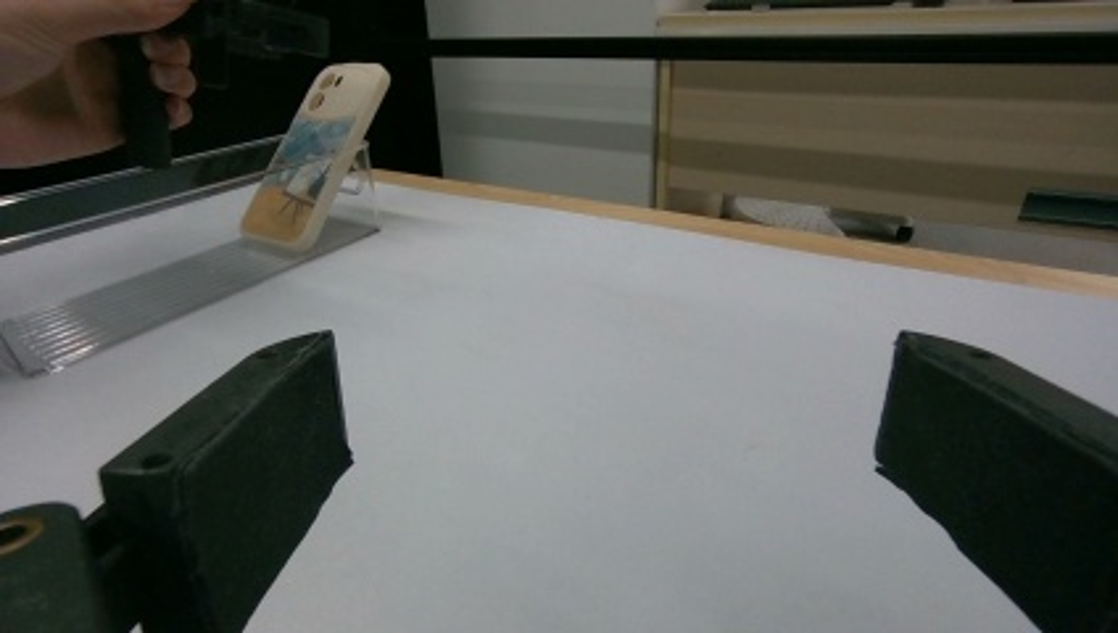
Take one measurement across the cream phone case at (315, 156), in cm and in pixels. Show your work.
Real size ≈ 16.5 cm
Opposite edges: (272, 243), (362, 63)
Apparent size = √((362 - 272)² + (243 - 63)²) = 201 px
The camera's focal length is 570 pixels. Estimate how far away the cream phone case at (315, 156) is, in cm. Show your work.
Distance from the camera = focal length × real size / apparent size = 570 × 16.5 / 201 = 46.8 cm
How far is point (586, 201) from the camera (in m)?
0.592
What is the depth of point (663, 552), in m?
0.194
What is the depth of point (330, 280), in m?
0.403
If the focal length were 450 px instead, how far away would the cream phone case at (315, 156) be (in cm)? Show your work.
Distance from the camera = focal length × real size / apparent size = 450 × 16.5 / 201 = 36.9 cm
